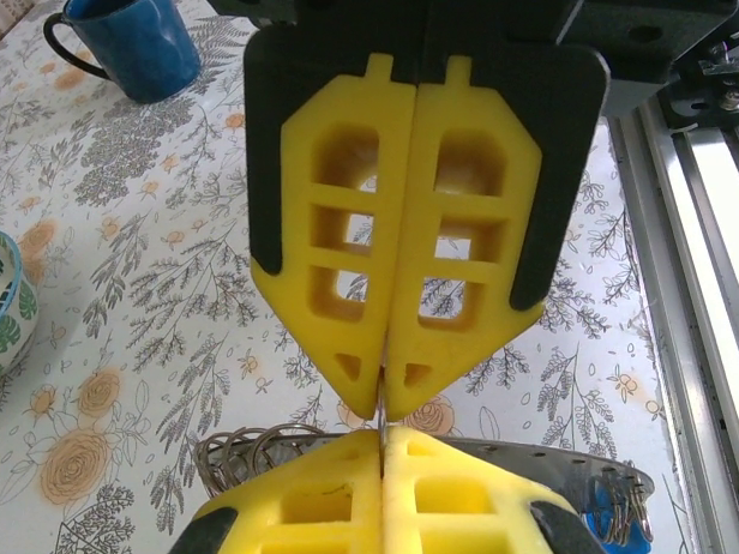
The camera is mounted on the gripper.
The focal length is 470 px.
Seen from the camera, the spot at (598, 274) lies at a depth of 262 mm.
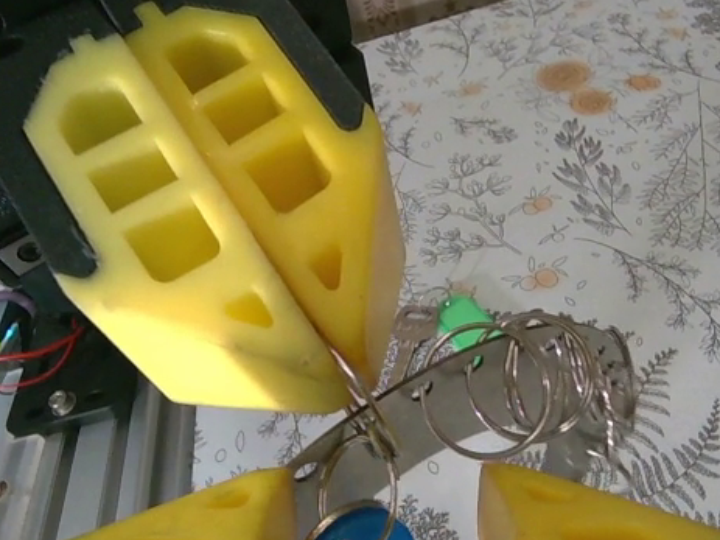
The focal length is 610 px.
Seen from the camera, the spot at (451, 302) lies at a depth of 318 mm.
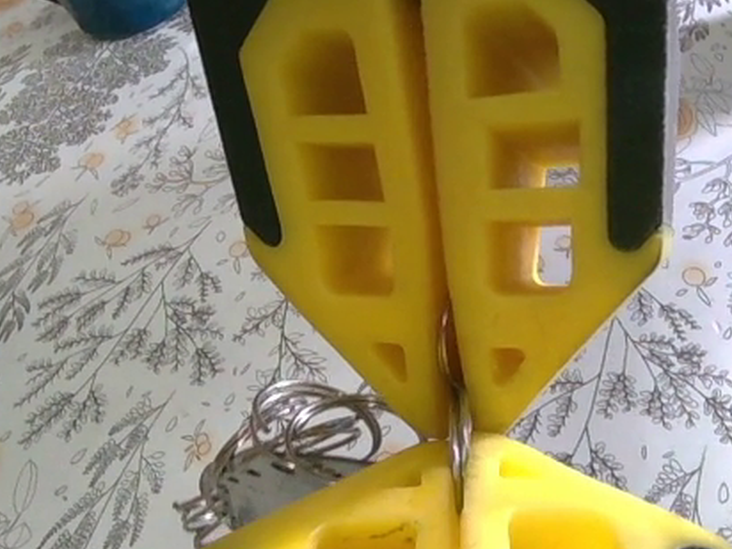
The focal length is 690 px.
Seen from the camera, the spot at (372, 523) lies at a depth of 75 mm.
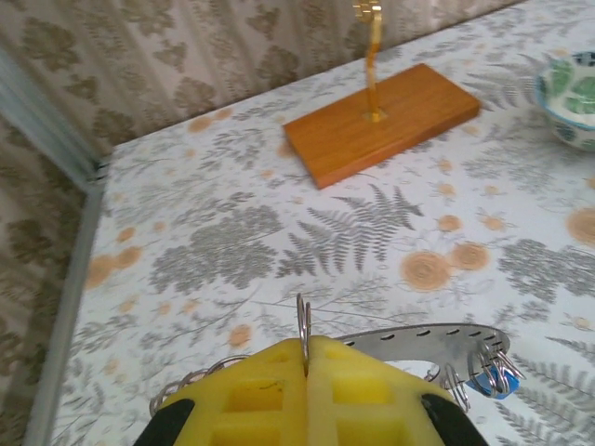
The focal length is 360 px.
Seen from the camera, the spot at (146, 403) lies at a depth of 311 mm.
